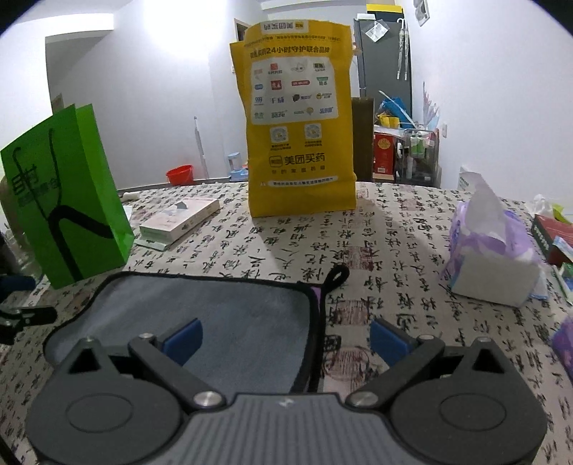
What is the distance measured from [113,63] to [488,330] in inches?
153.62

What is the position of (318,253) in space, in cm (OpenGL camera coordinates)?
(3.9, 0.5, -34.6)

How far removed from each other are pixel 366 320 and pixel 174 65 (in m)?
3.07

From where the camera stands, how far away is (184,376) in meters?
0.06

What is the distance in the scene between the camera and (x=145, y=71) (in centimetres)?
214.0

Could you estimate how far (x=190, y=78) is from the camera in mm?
2167

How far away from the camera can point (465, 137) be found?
3.441ft

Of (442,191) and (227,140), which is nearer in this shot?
(442,191)

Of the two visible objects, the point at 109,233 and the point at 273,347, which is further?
the point at 109,233

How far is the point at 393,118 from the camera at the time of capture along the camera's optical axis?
2018mm

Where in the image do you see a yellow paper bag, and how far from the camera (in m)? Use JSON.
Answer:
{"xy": [297, 143], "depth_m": 0.350}

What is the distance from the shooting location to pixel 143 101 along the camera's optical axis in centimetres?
236.1

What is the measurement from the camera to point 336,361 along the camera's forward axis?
214mm

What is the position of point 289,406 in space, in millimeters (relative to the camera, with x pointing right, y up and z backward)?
(0, -33, -53)

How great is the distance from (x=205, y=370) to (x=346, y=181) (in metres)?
0.34

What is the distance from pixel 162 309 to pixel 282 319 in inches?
5.26

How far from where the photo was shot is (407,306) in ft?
0.83

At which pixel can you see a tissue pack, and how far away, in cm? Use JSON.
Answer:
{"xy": [491, 258], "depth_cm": 20.9}

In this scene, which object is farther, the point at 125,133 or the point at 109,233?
the point at 125,133
